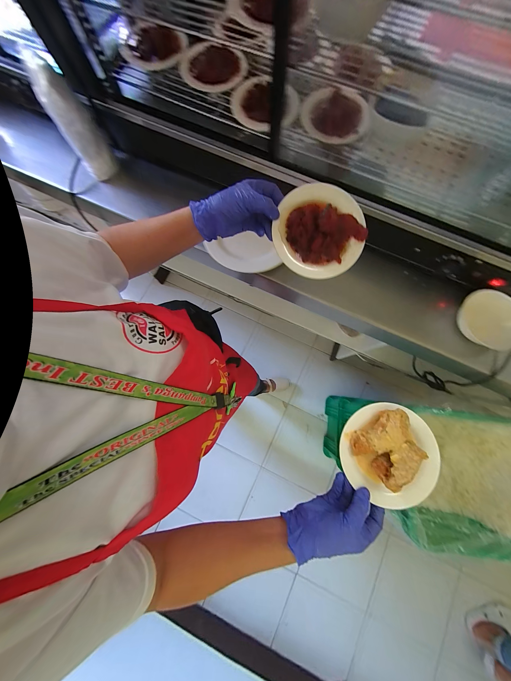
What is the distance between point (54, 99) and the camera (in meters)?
0.47

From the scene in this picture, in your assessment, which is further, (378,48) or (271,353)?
(271,353)

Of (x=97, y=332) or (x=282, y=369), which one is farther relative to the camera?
(x=282, y=369)

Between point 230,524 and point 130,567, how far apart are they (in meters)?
0.14

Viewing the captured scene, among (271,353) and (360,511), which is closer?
(360,511)

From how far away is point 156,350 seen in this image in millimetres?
242

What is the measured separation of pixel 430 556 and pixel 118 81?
2.53 meters

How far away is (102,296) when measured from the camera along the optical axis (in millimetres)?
227

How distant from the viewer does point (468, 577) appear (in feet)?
3.93

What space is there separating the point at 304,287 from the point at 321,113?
0.37 m

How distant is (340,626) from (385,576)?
56.3 centimetres

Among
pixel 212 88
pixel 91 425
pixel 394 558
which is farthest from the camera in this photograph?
pixel 394 558

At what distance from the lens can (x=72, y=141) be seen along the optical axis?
0.54 m

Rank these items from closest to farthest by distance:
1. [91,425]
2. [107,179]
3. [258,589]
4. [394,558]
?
[91,425], [107,179], [258,589], [394,558]

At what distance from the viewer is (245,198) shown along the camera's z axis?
1.031ft

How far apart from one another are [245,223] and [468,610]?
86.61 inches

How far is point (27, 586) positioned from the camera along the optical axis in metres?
0.14

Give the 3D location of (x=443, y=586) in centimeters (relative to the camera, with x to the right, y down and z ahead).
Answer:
(110.9, 144.9, 127.7)

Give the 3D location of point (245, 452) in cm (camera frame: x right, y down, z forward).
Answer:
(-6.1, 68.6, 132.9)

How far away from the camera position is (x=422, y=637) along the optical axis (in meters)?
1.24

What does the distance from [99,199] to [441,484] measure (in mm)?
1462

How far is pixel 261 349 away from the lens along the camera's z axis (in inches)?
57.44

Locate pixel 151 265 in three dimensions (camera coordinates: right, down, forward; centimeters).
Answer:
(-19.2, -13.7, 39.9)
